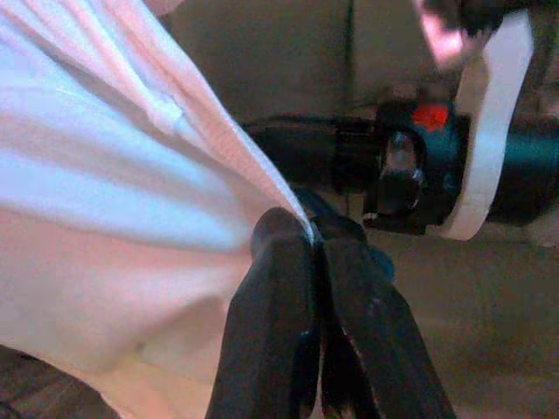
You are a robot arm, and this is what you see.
Q1. Say whether pixel (x=79, y=204) is located less than 300mm from the camera that shot this.
A1. Yes

Q2. So how far away from us is pixel (x=119, y=289) in this picture, in mm? A rough figure will do.
A2. 125mm

Q3. I'd like the distance from the camera to pixel (x=222, y=250). (Unit: mm) A rough figure will do.
A3. 108mm

Q4. depth of pixel (x=31, y=150)
(Unit: mm) A rough figure will do.
A4. 104mm

Q5. Where along the depth axis is pixel (x=134, y=330), counting from the camera, in mm? A rough figure will do.
A5. 135mm

